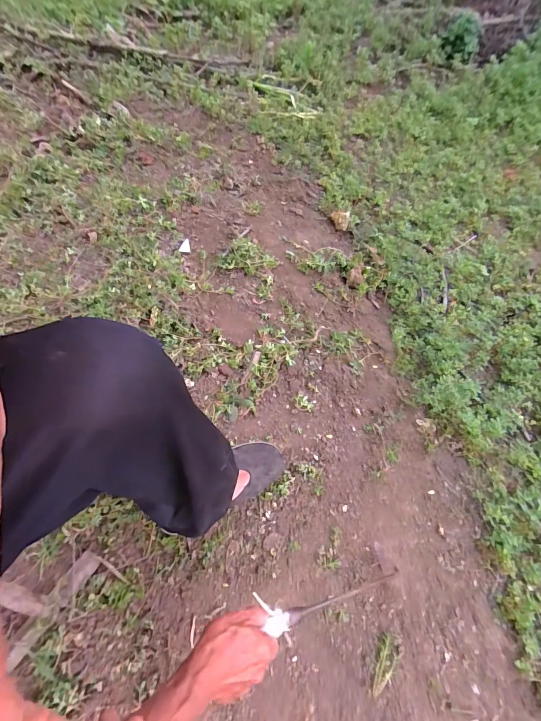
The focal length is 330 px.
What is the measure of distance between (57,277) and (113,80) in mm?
885

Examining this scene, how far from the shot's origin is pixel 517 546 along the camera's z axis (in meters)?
0.630

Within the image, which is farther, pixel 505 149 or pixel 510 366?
pixel 505 149

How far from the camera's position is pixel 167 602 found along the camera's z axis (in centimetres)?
56.4

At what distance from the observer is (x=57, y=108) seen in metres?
1.167

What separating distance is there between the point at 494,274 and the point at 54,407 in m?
1.076

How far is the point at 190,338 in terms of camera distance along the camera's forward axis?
77.1cm

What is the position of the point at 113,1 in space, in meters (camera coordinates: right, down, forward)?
(-0.657, -1.509, 1.404)

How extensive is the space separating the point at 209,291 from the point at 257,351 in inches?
8.32

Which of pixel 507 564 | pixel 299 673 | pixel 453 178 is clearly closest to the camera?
pixel 299 673

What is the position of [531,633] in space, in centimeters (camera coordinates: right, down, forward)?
(45.3, 47.3, 58.0)

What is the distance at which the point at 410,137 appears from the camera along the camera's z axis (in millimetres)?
1204

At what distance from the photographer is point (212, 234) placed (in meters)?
0.973

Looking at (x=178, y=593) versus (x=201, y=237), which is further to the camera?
(x=201, y=237)

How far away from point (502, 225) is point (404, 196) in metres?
0.305

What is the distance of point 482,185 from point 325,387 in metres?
0.886

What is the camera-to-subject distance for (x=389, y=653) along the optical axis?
0.562m

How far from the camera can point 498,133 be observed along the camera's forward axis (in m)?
1.250

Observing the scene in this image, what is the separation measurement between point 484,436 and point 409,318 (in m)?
0.335

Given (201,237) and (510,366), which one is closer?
(510,366)

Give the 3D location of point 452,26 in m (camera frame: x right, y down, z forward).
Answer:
(0.737, -1.356, 1.357)

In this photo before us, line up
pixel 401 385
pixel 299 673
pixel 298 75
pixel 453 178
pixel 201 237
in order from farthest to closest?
pixel 298 75, pixel 453 178, pixel 201 237, pixel 401 385, pixel 299 673

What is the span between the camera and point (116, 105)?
1.171m
